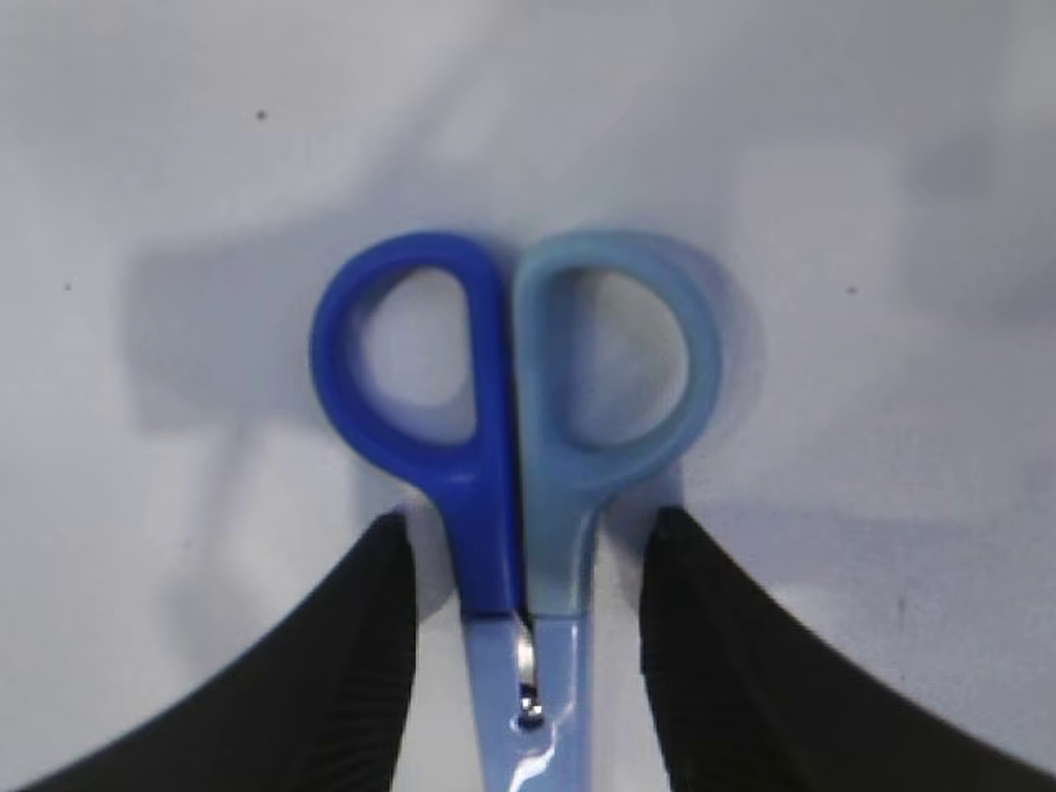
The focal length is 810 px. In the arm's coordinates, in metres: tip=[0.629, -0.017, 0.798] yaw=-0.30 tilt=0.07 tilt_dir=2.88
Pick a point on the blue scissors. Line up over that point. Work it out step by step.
Blue scissors: at (518, 494)
Spot straight below the gripper: (523, 535)
Error right in the image ≈ -0.001 m
Error up in the image ≈ 0.011 m
Image right, in the arm's axes = (cos(yaw), sin(yaw)) = (cos(-0.30), sin(-0.30)) = (0.955, -0.296)
Image up, in the arm's axes = (-sin(yaw), cos(yaw)) = (0.296, 0.955)
Move = error right × image right + error up × image up = -0.001 × (0.955, -0.296) + 0.011 × (0.296, 0.955) = (0.002, 0.011) m
New position = tip + move = (0.629, -0.017) + (0.002, 0.011) = (0.631, -0.006) m
Distance to move = √(0.002² + 0.011²) = 0.011 m
Lined up before the move (within 0.02 m)? 0.011 < 0.02, so yes
